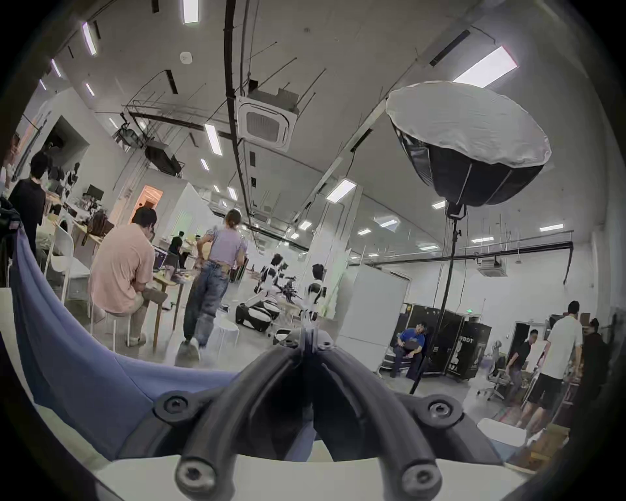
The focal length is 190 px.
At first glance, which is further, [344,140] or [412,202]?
[412,202]

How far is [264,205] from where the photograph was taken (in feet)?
28.06

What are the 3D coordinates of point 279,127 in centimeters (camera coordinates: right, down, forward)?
(-51.8, -191.7, 245.8)

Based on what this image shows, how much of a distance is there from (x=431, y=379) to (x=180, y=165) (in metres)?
9.66

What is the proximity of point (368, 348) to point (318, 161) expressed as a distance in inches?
214.27

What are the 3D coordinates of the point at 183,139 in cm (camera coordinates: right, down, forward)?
(-502.2, -430.7, 517.4)

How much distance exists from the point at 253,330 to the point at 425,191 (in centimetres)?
604.8

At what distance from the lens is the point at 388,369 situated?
2.89 meters

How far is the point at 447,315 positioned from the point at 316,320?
2.83 m

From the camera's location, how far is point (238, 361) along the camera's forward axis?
187.0 cm

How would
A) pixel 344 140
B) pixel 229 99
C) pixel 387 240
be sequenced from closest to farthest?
pixel 229 99 → pixel 344 140 → pixel 387 240

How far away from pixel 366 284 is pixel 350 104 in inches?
149.45

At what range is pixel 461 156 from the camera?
1.426 feet

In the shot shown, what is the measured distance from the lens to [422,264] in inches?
271.67

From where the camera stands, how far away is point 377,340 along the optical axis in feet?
9.08

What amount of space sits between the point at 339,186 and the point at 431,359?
4.26 meters

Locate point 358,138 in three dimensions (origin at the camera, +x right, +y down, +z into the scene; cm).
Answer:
(91.9, -226.8, 323.1)

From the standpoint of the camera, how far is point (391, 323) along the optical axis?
2.83 metres

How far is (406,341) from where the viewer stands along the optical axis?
3.06 m

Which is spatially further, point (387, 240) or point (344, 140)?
point (387, 240)

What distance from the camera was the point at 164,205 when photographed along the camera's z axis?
495.2 cm

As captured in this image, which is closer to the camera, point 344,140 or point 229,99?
point 229,99

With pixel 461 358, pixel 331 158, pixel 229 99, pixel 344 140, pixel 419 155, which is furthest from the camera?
pixel 331 158
